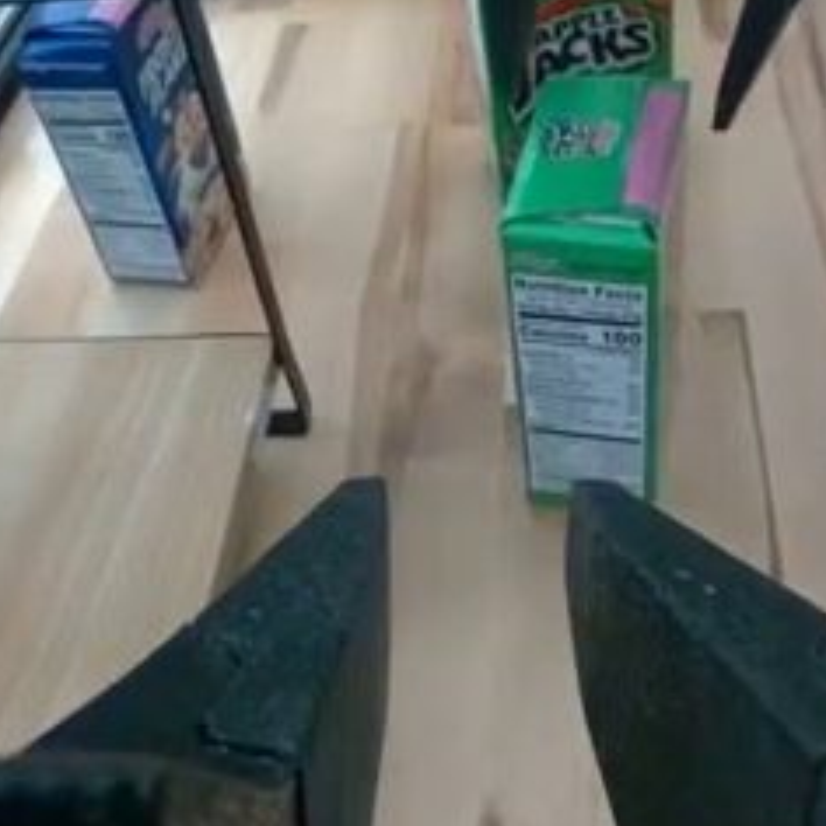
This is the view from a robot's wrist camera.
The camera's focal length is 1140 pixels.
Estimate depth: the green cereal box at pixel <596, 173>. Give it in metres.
Approximately 0.296 m.
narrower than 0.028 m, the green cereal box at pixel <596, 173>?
no
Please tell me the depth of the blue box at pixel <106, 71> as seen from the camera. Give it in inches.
I'd say 15.9 in.
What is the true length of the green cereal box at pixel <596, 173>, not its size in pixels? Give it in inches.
Estimated 5.0 in.
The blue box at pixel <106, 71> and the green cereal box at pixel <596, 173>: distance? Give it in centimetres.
That's roughly 19.5 cm.
